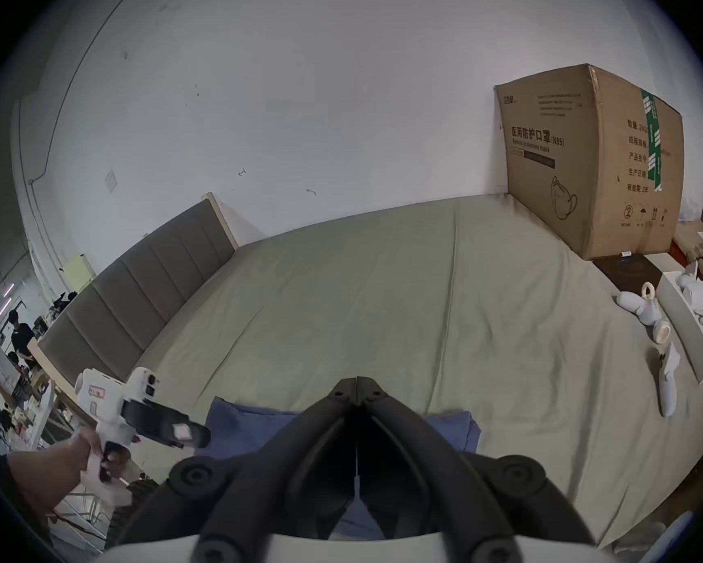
Of the spot at pixel <237, 319> and the spot at pixel <217, 357>, the one nearer the lens is the spot at pixel <217, 357>.
The spot at pixel <286, 478> is at a depth of 45 millimetres.
The actual distance between the spot at pixel <548, 201> and the spot at pixel <237, 319> is close to 1044 millimetres.
Looking through the camera, the spot at pixel <548, 201> is about 543 millimetres away.
